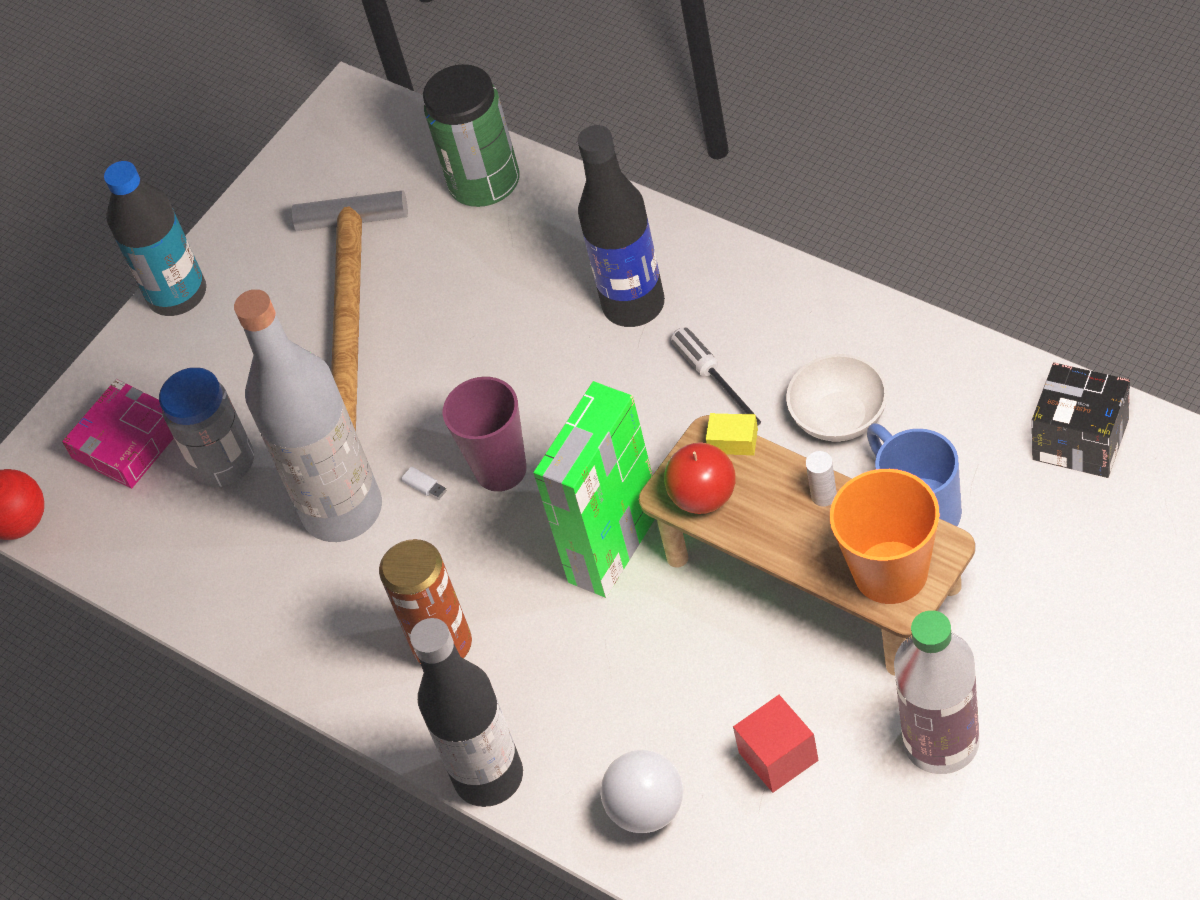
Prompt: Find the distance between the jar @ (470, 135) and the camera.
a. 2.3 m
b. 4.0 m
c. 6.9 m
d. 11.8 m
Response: a

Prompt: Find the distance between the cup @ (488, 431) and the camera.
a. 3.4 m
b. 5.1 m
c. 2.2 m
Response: c

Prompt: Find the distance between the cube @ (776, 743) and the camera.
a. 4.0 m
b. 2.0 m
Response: b

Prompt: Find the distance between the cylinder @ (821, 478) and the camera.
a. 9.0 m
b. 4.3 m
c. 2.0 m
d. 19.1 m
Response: c

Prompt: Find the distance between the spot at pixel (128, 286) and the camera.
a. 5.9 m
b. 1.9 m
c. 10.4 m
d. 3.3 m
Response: d

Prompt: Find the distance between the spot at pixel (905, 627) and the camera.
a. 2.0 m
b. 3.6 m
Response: a

